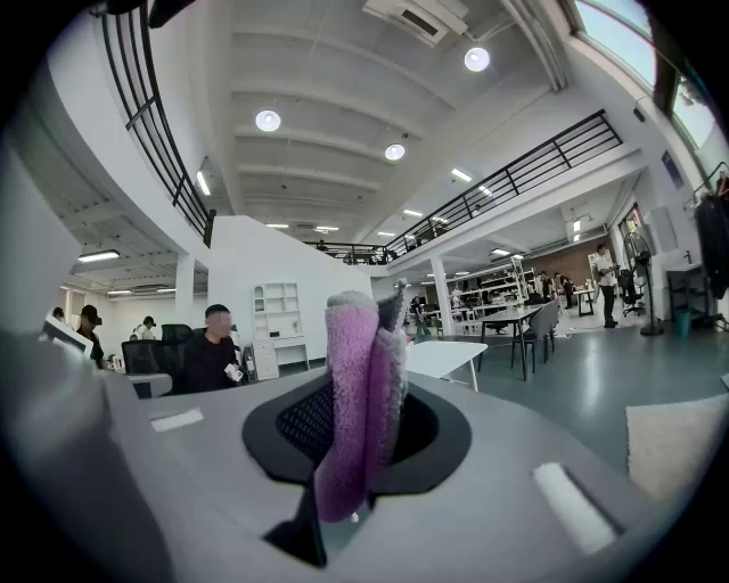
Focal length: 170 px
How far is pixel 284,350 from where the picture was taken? 3.57m
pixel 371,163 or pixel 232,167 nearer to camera Pixel 232,167
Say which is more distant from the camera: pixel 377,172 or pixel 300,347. Pixel 377,172
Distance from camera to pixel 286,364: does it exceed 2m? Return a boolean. True
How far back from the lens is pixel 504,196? 3.20m
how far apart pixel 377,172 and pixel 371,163 0.54m
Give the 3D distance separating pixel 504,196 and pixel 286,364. 6.58m
